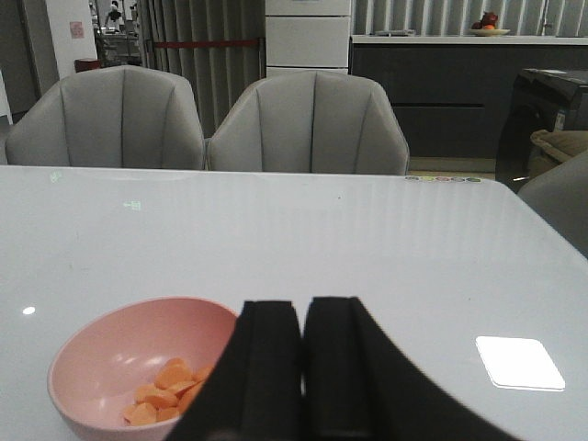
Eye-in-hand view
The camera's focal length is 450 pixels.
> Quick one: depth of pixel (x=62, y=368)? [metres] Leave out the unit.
0.314
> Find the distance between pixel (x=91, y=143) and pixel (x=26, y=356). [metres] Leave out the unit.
0.889
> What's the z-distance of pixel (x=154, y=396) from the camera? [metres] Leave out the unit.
0.327
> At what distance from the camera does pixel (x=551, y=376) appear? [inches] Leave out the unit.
15.0
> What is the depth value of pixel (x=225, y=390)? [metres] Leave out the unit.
0.077
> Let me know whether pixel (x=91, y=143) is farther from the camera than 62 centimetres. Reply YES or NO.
YES
